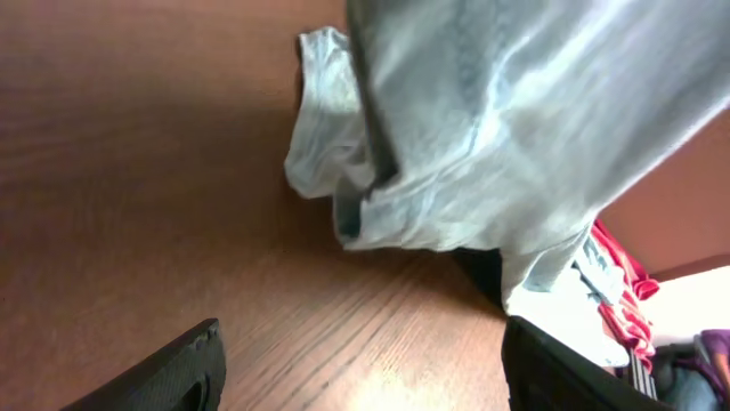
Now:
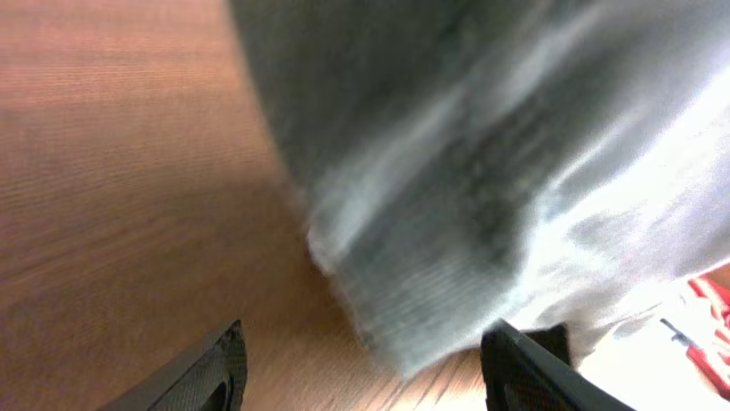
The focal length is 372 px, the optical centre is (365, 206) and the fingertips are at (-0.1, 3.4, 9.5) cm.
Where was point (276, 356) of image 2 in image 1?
[251, 264]
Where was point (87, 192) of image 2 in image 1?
[73, 90]
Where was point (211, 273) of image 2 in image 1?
[193, 183]
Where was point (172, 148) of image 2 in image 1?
[156, 60]
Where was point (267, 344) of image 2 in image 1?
[243, 252]
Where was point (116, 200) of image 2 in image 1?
[104, 102]
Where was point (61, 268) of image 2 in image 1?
[52, 157]
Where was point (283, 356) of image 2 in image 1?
[257, 264]
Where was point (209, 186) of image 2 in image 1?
[192, 102]
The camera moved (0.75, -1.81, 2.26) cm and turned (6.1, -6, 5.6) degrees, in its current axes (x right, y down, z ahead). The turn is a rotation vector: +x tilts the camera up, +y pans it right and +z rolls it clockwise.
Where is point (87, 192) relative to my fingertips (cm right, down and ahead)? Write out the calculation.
Same point in image 1: (73, 90)
Lens distortion: small
With the camera's turn undone = (73, 90) rotated by (-6.1, 6, -5.6) degrees = (130, 163)
Parallax in x = 130 - 87 = 43 px
Pixels from centre = 130 - 365 = -235 px
Depth = (focal length * move right - pixels from centre * move ahead) / parallax = (372 * 0.75 - (-235) * 2.26) / 43 = (279 - (-531.1)) / 43 = 810.1 / 43 = 18.8 cm
Right of the camera ~ -14.3 cm
Down from the camera ~ -0.7 cm
From the fingertips = (right, down, depth) - fingertips = (-14.3, -0.7, 18.8) - (-0.1, 3.4, 9.5) = (-14.2, -4.1, 9.3) cm
Between the fingers? no
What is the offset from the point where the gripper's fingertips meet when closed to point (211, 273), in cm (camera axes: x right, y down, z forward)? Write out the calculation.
Same point in image 1: (193, 183)
Lens distortion: small
With the camera's turn undone = (193, 183) rotated by (-6.1, 6, -5.6) degrees = (239, 237)
Parallax in y = 237 - 273 = -36 px
Pixels from centre = 237 - 206 = 31 px
Depth = (focal length * move down - pixels from centre * move ahead) / parallax = (372 * (-1.81) - 31 * 2.26) / (-36) = (-673.32 - 70.06) / (-36) = -743.38 / (-36) = 20.6 cm
Right of the camera = (x - centre x) * depth / focal length = (211 - 365) * 20.6 / 372 = -8.5 cm
Down from the camera = (y - centre y) * depth / focal length = (273 - 206) * 20.6 / 372 = 3.7 cm
From the fingertips = (right, down, depth) - fingertips = (-8.5, 3.7, 20.6) - (-0.1, 3.4, 9.5) = (-8.4, 0.3, 11.1) cm
Between the fingers? no
